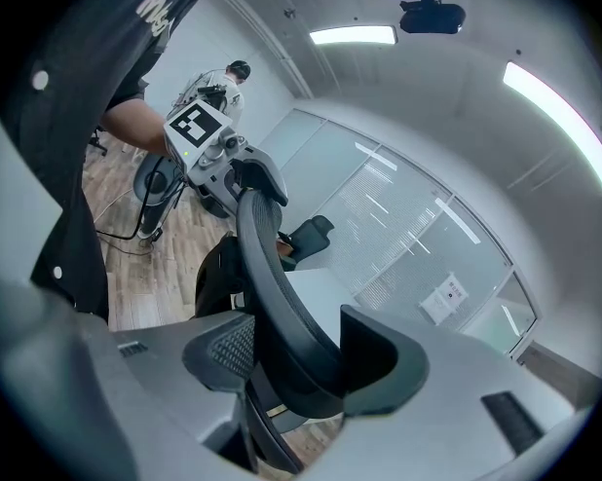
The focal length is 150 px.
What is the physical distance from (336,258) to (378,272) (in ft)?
1.63

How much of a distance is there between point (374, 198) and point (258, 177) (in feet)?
5.47

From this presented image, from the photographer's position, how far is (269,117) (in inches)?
96.12

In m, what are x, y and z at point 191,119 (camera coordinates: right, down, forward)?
(-0.171, -0.185, 0.156)

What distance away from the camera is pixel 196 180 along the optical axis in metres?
0.19

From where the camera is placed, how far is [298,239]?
172.4 centimetres

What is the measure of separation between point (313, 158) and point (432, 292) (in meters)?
2.31

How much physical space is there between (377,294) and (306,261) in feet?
3.06

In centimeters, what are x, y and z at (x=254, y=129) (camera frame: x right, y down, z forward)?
(-93.6, -221.8, 245.1)

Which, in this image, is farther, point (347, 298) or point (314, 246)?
point (314, 246)

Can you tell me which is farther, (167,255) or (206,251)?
(206,251)

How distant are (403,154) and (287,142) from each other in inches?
74.82

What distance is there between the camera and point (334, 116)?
1.96 meters

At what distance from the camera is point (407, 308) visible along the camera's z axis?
4.158 feet

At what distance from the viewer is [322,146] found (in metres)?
1.99

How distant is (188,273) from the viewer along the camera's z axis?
113.6 cm

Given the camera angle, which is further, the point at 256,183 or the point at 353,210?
the point at 353,210

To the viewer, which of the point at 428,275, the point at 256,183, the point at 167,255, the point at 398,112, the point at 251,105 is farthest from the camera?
the point at 251,105

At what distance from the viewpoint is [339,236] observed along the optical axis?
5.648 feet

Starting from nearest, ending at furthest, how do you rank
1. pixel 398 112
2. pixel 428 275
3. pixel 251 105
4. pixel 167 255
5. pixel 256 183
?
pixel 256 183
pixel 167 255
pixel 428 275
pixel 398 112
pixel 251 105

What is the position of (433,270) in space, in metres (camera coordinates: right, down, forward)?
(1.354, 0.314, 1.185)

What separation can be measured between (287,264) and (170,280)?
3.436ft

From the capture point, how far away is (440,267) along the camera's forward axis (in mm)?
1152
